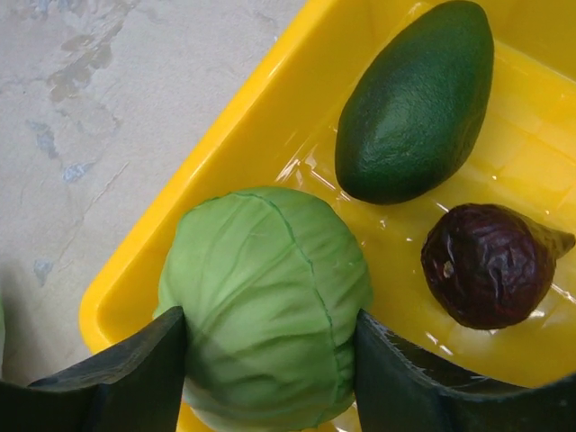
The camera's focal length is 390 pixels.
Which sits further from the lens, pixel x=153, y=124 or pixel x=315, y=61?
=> pixel x=153, y=124
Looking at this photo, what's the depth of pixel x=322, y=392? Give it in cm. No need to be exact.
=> 12
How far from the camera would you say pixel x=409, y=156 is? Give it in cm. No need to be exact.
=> 15
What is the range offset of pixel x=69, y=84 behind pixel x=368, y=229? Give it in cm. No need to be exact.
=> 7
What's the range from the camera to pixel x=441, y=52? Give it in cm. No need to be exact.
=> 15
